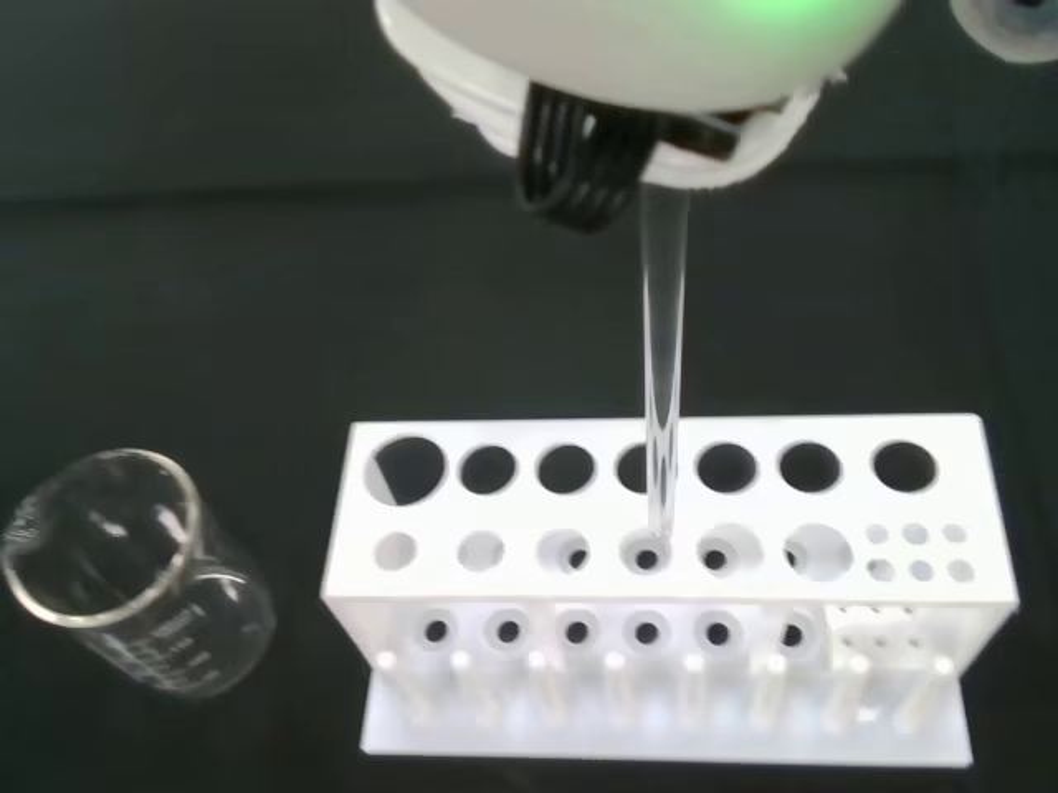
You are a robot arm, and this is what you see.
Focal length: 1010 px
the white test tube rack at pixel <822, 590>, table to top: 9.1 cm
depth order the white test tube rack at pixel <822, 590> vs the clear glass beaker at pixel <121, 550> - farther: The clear glass beaker
